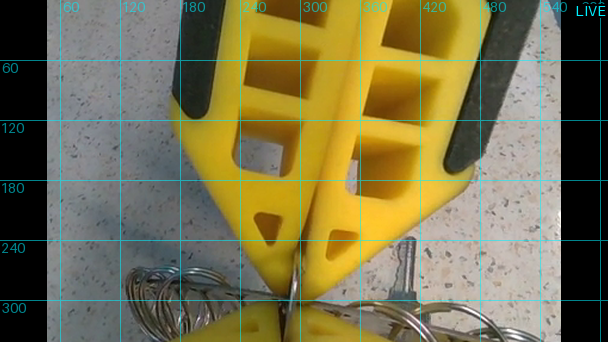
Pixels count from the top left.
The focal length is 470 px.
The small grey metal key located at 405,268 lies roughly fourteen centimetres from the fingertips.
